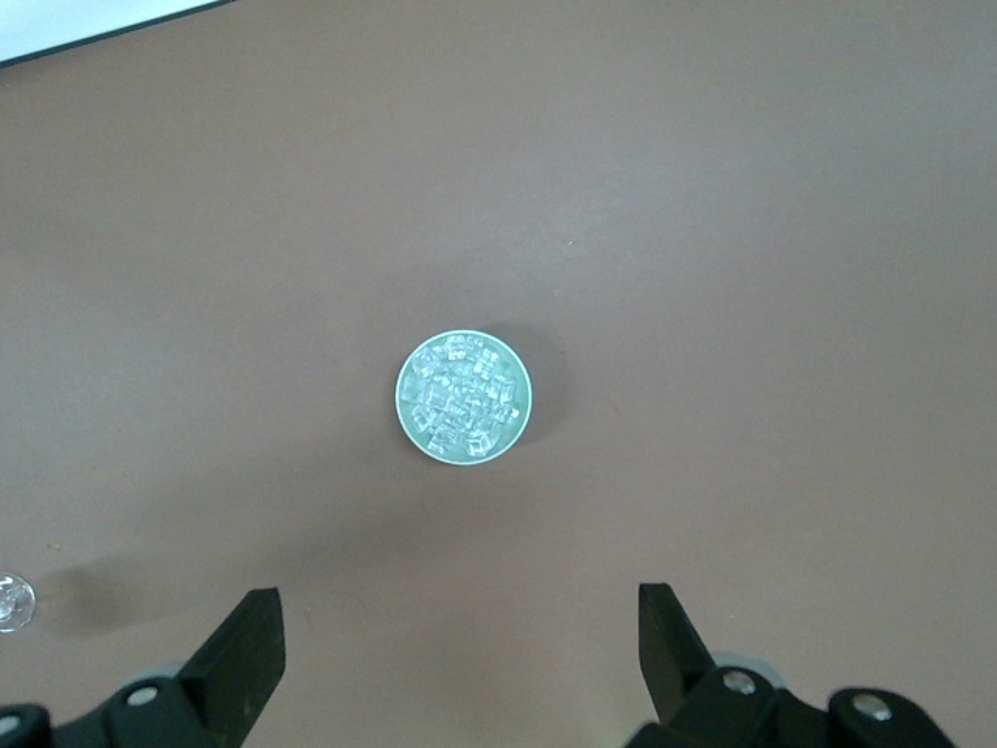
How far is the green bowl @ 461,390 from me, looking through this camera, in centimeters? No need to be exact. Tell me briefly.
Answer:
Relative to the camera, the green bowl @ 461,390 sits at a depth of 61 cm.
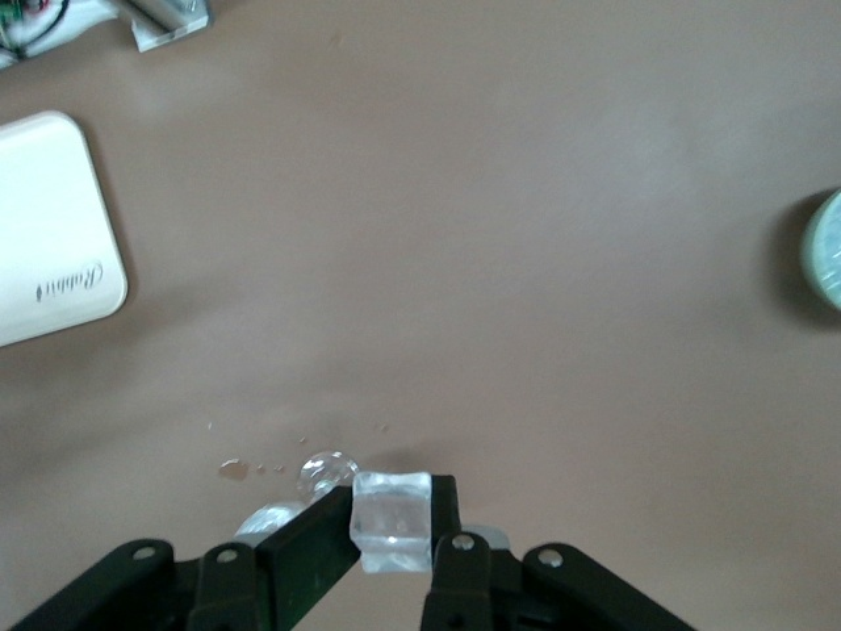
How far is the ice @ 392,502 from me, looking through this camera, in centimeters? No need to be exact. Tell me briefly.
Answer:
Relative to the camera, the ice @ 392,502 sits at a depth of 14 cm.
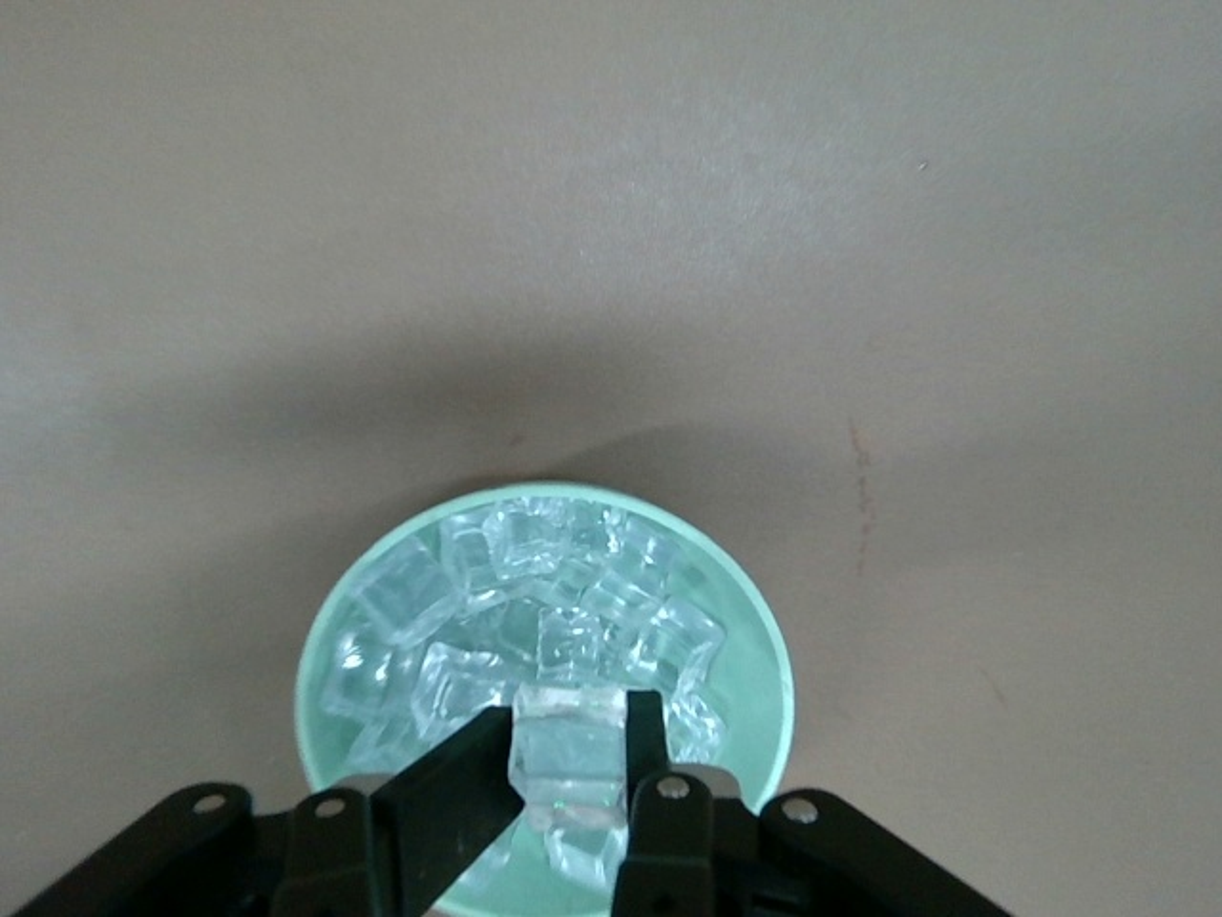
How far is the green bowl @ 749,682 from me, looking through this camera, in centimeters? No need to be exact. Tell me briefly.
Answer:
Relative to the camera, the green bowl @ 749,682 sits at a depth of 21 cm.
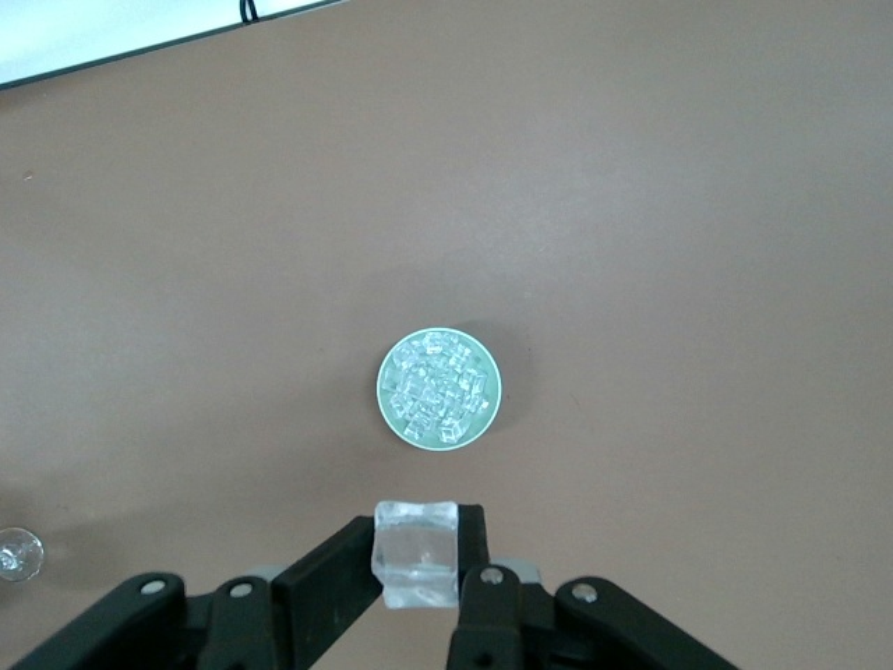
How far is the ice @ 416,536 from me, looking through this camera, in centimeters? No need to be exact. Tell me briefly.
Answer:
Relative to the camera, the ice @ 416,536 sits at a depth of 14 cm.
